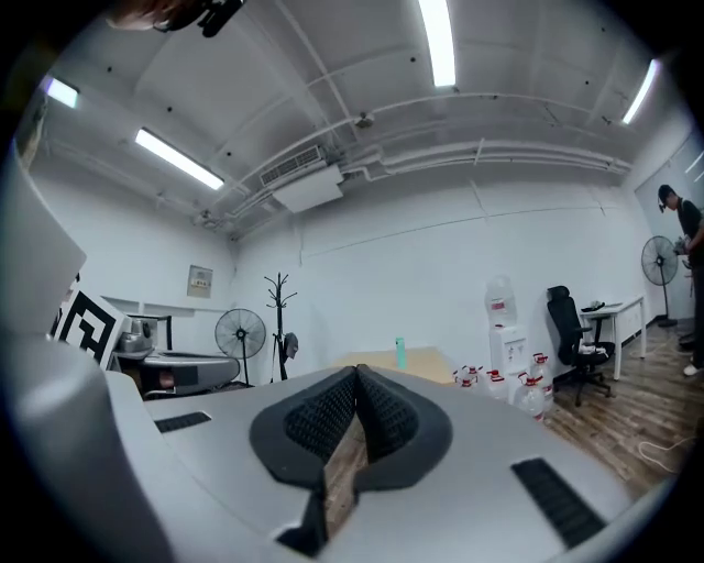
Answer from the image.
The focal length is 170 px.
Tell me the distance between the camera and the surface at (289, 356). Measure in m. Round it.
About 1.9 m.
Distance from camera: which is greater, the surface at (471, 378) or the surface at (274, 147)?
The surface at (274, 147).
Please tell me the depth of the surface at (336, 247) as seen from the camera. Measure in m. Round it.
About 2.8 m.
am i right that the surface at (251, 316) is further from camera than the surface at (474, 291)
Yes.
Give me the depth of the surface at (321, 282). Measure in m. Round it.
About 2.7 m.
